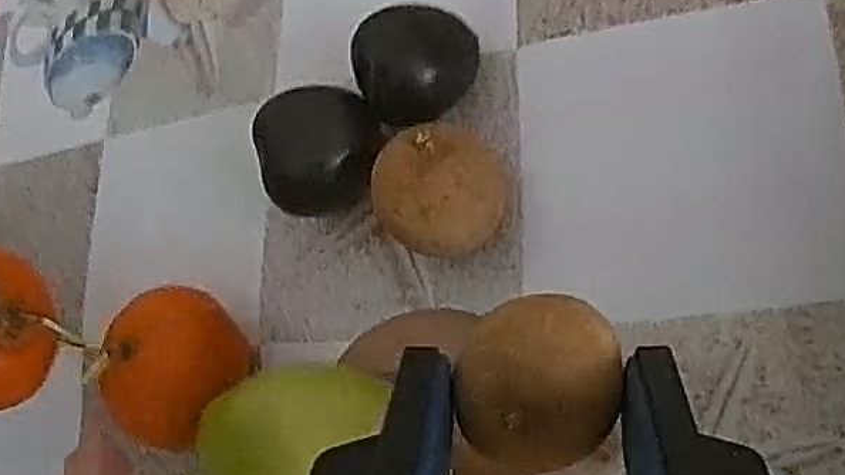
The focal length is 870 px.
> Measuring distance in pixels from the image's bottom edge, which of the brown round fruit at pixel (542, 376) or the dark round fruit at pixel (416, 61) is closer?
The brown round fruit.
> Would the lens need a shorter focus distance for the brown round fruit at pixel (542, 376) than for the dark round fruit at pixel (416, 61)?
Yes.
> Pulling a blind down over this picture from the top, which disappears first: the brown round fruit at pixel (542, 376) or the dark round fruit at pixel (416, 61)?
The dark round fruit.
